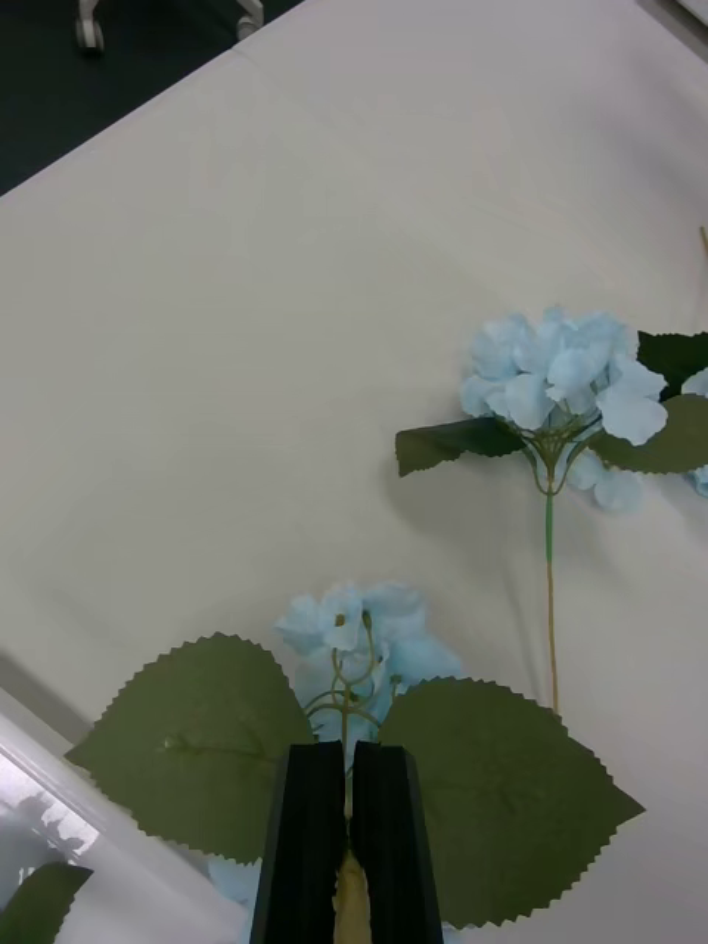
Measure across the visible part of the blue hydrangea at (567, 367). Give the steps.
Real size ~ 6.3 cm
Endpoints: (560, 425), (574, 319)
Size in pixels = sqrt((574 - 560)**2 + (425 - 319)**2) = 107 px
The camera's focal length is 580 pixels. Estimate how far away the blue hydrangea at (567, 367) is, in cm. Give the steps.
Depth = focal length * real size / size in pixels = 580 * 6.3 / 107 = 34.1 cm
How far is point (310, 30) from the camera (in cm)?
51.5
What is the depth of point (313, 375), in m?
0.414
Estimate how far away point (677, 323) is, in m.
0.521
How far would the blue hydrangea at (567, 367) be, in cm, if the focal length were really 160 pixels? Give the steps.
Depth = focal length * real size / size in pixels = 160 * 6.3 / 107 = 9.4 cm
